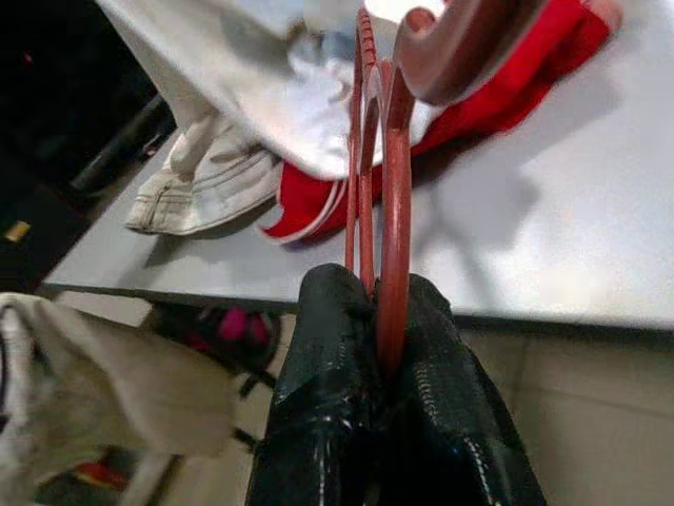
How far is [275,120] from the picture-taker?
0.25 m

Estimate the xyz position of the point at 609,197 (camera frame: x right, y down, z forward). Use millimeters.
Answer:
(110, -21, 172)

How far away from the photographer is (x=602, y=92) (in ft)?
0.69

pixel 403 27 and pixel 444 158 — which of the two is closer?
pixel 403 27

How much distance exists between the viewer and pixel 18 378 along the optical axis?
0.48 meters

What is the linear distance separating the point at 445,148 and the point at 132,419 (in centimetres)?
62.2

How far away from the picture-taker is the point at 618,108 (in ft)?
0.65

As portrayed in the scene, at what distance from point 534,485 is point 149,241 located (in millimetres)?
457

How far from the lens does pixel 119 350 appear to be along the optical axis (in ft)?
1.95

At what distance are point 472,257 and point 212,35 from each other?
210 millimetres

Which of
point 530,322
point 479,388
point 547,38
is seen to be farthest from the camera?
point 547,38

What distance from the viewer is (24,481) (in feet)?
1.62

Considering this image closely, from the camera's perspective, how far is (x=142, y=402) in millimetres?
629

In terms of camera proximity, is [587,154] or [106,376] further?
[106,376]

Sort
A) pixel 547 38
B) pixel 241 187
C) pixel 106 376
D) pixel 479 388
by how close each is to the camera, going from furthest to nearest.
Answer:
1. pixel 106 376
2. pixel 241 187
3. pixel 547 38
4. pixel 479 388

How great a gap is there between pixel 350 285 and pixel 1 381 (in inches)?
21.89

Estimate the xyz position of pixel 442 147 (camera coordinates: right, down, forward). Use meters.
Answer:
(0.061, -0.060, 0.251)

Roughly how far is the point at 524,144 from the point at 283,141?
0.424 ft

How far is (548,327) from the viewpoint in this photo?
0.523ft

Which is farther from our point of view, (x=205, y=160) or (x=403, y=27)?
(x=205, y=160)

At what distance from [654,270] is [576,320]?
0.03 metres

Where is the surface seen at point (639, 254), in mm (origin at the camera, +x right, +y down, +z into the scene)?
(107, 2, 151)

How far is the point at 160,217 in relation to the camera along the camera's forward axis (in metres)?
0.39
